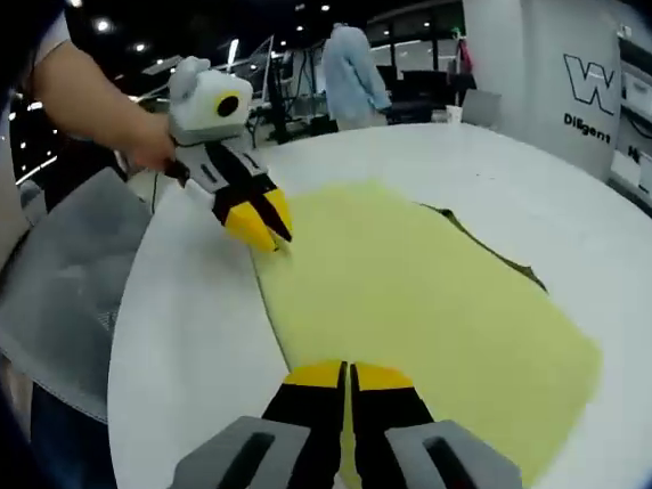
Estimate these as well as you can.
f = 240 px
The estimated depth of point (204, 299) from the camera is 208 mm.
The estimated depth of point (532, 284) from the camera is 159 mm.
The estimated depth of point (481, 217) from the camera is 261 mm.
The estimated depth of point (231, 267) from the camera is 242 mm.
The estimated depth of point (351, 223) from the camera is 272 mm.
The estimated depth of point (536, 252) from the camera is 196 mm.
